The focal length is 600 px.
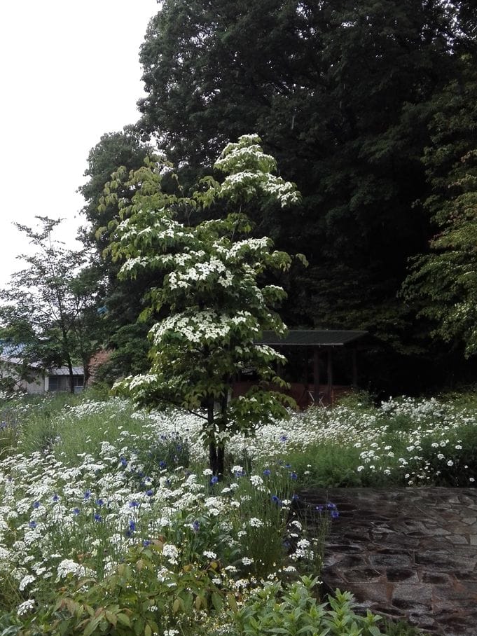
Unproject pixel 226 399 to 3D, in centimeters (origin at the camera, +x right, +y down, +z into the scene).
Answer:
(-13, 83, 627)

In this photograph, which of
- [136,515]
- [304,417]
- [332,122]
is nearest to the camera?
[136,515]

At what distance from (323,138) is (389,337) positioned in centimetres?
574

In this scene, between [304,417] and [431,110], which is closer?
[304,417]

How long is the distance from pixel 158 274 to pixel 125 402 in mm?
5645

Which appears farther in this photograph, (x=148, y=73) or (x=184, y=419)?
(x=148, y=73)

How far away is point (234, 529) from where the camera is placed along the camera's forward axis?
407cm

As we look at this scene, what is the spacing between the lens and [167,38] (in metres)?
18.3

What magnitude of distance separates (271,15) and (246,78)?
2.24 m

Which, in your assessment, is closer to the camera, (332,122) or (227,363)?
(227,363)

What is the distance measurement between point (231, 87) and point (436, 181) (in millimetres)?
7465

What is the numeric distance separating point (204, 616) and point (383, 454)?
468cm

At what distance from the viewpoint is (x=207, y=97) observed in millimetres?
18345

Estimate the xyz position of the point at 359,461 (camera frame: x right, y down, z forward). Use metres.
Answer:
(1.39, 1.65, 7.16)

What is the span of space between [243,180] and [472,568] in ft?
13.1

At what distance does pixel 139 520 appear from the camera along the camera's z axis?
381 centimetres

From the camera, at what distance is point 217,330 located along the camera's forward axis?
5.37 metres

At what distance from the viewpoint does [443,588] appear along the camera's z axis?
4013mm

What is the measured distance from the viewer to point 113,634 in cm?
210

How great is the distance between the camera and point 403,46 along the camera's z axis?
615 inches

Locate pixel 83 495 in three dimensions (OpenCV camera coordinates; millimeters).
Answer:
(-1102, 1257, 4320)

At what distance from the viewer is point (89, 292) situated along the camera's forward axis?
52.6 feet

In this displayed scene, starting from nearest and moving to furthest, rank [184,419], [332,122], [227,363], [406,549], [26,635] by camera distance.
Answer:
[26,635]
[406,549]
[227,363]
[184,419]
[332,122]
